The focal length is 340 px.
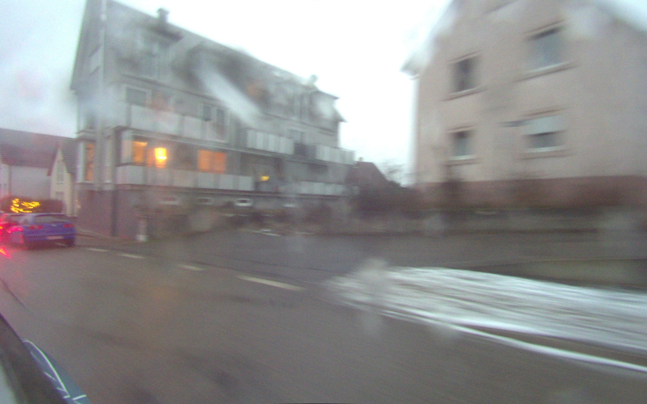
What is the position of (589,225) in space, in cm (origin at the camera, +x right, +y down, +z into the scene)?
(728, 63, 904)

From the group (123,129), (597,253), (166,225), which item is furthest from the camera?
(123,129)

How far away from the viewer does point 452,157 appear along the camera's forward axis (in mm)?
13327

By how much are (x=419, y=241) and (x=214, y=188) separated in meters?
13.3

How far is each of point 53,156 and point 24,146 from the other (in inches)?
237

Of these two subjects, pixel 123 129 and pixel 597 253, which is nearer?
pixel 597 253

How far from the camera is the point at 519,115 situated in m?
11.2

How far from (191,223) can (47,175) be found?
30.4 m

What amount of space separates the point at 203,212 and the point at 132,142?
480 centimetres

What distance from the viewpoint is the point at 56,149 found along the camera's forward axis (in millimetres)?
33262

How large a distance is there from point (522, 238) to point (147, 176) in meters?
16.1

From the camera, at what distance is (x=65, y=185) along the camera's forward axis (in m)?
31.3

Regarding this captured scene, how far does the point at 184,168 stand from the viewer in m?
20.3

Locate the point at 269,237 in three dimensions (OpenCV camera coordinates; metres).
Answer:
(-1.86, 1.37, 12.84)

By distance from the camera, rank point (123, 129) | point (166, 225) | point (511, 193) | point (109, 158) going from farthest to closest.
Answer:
point (109, 158)
point (123, 129)
point (166, 225)
point (511, 193)

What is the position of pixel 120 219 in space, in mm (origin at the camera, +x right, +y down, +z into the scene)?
(-10061, 917, 17120)

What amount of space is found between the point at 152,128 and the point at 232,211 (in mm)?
5999

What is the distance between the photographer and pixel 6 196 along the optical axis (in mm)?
33724

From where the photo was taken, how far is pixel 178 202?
18147mm

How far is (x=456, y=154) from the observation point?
13344mm

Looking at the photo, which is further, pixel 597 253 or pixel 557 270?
pixel 597 253

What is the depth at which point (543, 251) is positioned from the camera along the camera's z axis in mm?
6826

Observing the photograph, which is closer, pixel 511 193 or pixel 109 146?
pixel 511 193
